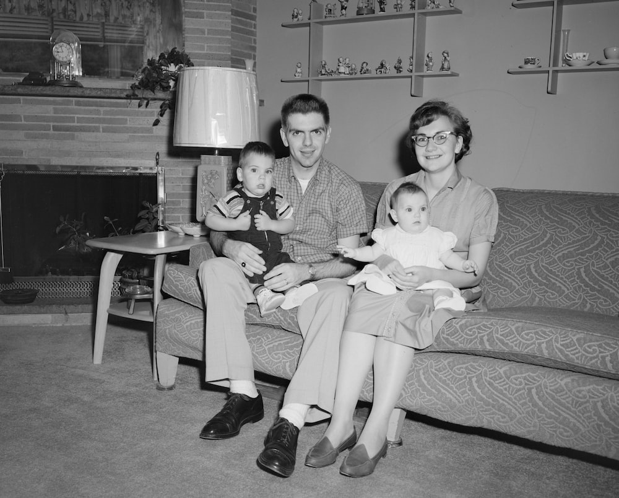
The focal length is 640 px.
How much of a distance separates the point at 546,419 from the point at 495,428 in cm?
15

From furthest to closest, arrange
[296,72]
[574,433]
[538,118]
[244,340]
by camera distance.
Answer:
[296,72]
[538,118]
[244,340]
[574,433]

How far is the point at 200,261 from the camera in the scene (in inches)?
96.1

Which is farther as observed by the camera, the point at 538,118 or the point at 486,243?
the point at 538,118

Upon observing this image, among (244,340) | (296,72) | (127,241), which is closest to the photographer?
(244,340)

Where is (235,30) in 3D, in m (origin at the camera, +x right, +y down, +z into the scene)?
(-0.49, -1.43, 4.20)

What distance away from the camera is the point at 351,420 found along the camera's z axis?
1857mm

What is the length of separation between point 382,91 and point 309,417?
266 cm

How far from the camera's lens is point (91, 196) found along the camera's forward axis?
3.79 metres

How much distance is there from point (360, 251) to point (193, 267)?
73 centimetres

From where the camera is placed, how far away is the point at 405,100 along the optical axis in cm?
399

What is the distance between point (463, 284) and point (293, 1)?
296cm

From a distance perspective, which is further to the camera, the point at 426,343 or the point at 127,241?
the point at 127,241

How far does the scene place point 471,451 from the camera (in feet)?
6.45

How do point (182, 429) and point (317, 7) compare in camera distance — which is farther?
point (317, 7)

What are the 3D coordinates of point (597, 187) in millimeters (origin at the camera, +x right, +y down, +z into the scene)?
(1547, -328, 3439)

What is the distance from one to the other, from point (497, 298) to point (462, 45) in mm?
1997

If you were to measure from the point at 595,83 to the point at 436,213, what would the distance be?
5.96 feet

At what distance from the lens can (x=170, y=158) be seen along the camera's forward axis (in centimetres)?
395

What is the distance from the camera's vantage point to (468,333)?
1.84m

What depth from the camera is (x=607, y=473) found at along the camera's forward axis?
5.99ft

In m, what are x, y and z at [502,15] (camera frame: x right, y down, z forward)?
(1.08, -1.30, 3.58)

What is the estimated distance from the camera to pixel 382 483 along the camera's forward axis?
1754 millimetres
